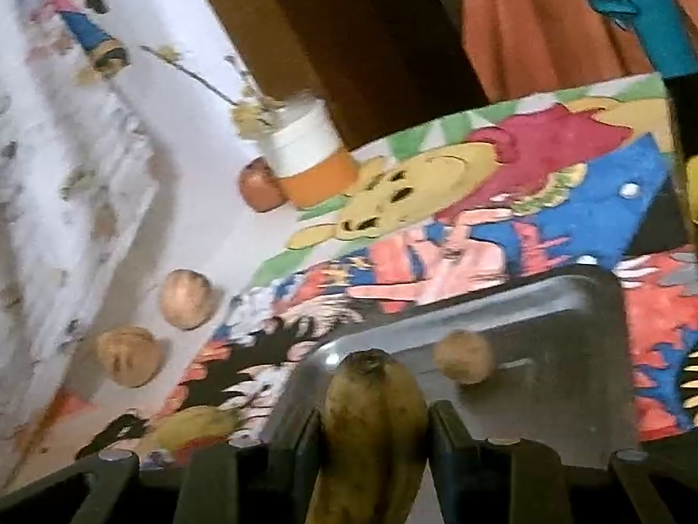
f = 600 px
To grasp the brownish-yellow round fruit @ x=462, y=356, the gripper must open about 1.1 inches.
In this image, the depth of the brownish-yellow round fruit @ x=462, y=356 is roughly 11.2 inches.
